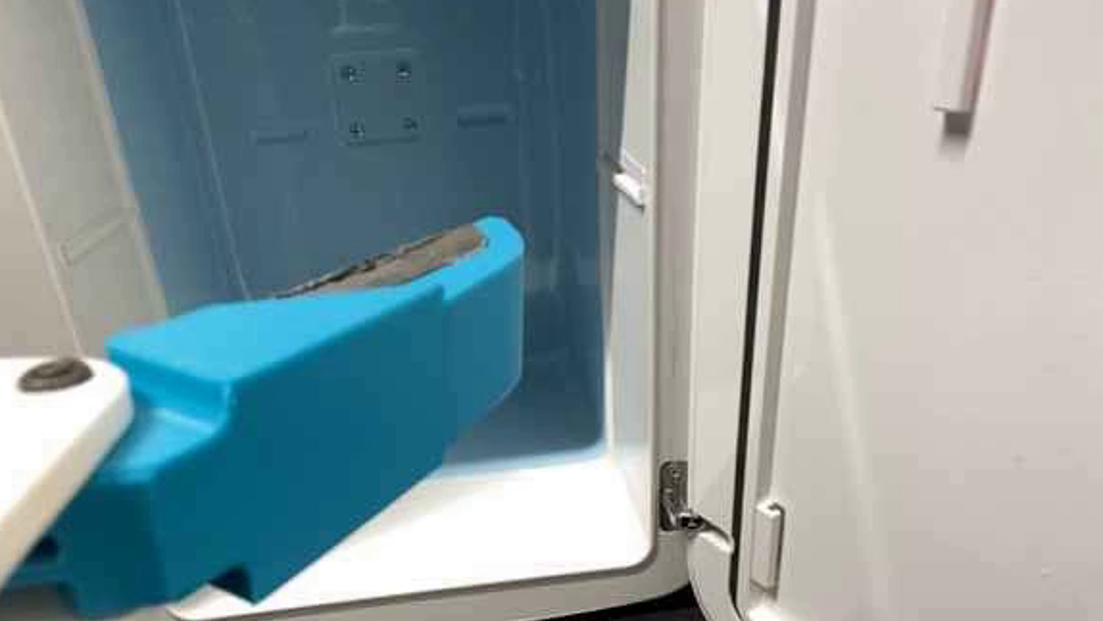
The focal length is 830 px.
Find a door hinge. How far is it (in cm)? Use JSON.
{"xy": [671, 483], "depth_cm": 34.5}
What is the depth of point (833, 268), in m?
0.250
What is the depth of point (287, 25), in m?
0.428
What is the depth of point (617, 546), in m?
0.373
